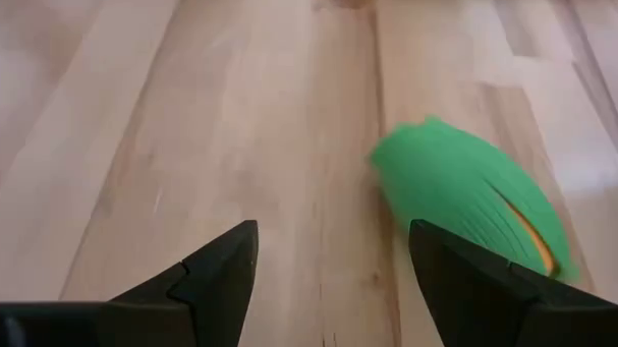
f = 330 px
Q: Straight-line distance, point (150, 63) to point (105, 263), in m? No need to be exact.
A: 0.12
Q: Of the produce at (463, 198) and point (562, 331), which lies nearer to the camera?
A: point (562, 331)
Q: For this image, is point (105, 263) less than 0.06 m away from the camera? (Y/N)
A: N.
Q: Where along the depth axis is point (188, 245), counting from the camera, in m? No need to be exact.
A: 0.14
